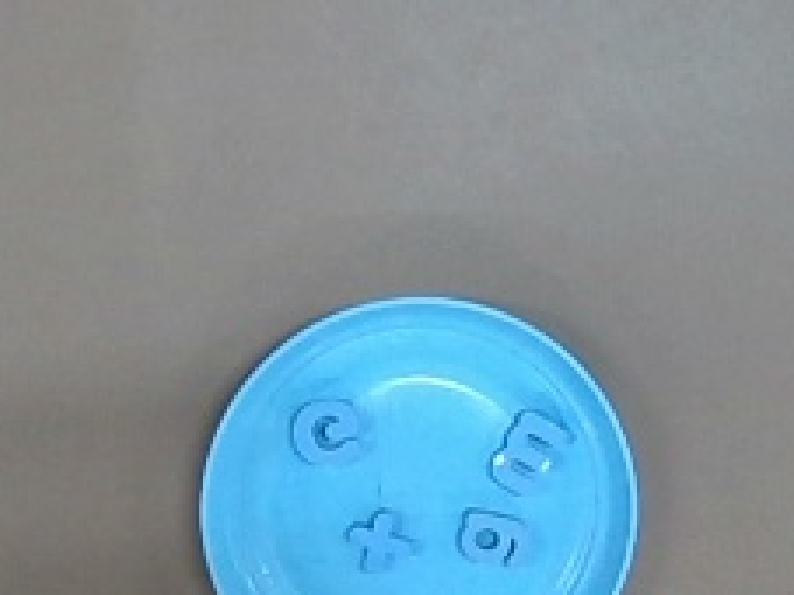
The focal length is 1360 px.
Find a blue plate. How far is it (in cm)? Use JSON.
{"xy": [271, 572], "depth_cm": 63.3}
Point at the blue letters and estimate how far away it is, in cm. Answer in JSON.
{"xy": [487, 540], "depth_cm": 63.1}
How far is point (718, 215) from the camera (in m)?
0.619
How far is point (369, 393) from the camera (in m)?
0.626
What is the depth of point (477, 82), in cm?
61.2
